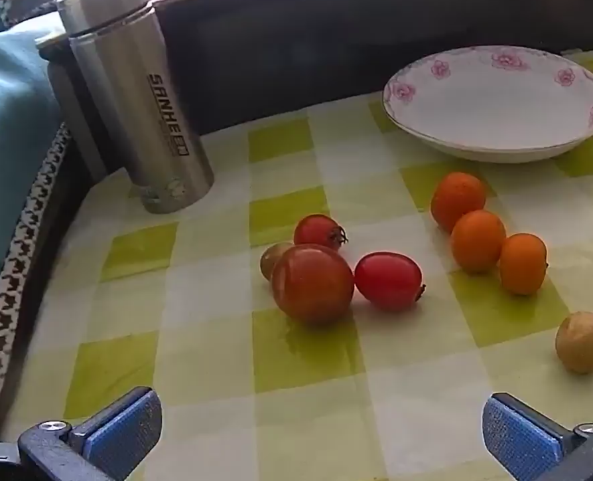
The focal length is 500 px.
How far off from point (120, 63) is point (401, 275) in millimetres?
229

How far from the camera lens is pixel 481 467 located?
0.588ft

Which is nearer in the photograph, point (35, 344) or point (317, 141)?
point (35, 344)

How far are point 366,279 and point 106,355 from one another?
0.512 ft

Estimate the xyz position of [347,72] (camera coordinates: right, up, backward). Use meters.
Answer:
(0.045, 0.156, -0.444)

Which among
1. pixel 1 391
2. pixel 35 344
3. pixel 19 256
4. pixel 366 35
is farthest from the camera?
pixel 366 35

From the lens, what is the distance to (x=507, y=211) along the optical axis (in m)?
0.298

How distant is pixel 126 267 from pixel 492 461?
0.869 ft

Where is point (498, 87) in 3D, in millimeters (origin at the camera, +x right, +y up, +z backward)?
(173, 136, -398)

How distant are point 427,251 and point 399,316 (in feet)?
0.169

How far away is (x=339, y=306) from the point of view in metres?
0.248

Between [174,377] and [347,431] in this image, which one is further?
[174,377]

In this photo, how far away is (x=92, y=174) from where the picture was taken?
1.522 feet

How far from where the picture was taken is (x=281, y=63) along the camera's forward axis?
431 millimetres

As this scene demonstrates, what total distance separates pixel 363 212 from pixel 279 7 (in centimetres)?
20.2

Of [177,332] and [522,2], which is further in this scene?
[522,2]

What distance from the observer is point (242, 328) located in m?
0.271

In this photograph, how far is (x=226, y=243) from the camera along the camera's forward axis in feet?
1.096

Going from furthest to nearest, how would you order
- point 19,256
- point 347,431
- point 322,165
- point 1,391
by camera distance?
1. point 322,165
2. point 19,256
3. point 1,391
4. point 347,431

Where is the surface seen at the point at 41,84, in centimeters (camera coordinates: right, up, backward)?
(-23.5, 14.7, -40.3)

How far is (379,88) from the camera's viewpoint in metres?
0.457

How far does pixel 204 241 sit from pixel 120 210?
0.366ft

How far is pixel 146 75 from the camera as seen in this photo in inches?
12.62
